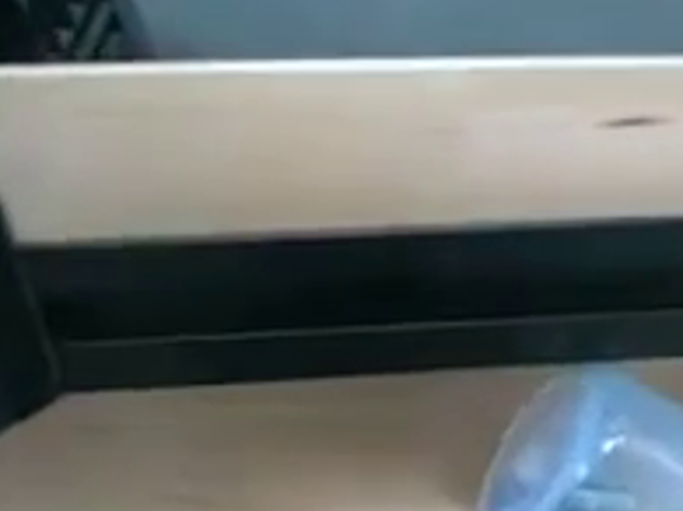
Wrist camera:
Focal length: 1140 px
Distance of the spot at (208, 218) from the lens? about 17.5 cm
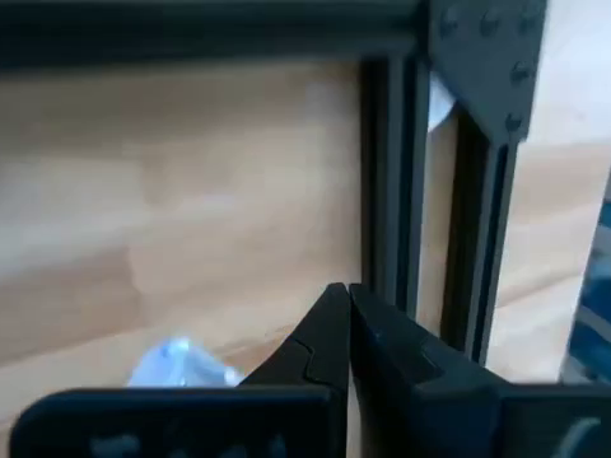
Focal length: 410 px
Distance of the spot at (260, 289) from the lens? about 19.0 cm
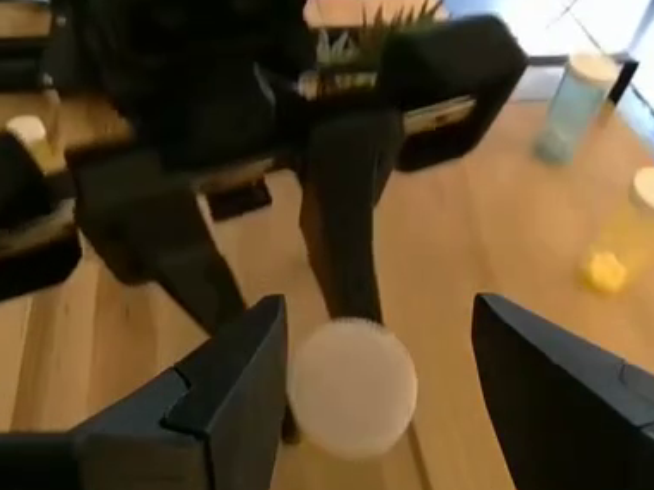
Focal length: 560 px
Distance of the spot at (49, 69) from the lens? about 53.8 cm
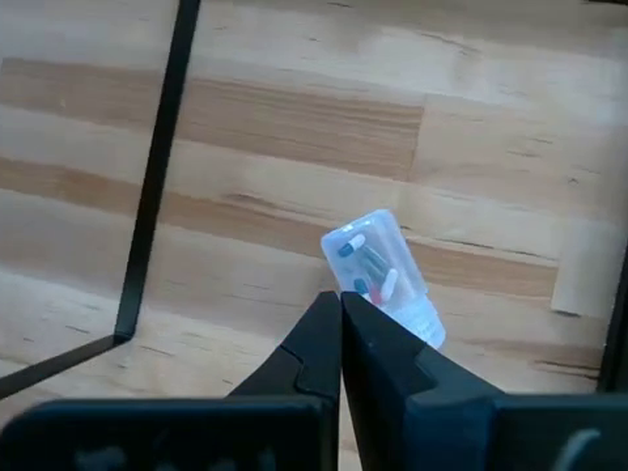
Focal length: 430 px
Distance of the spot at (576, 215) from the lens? about 19.8 cm
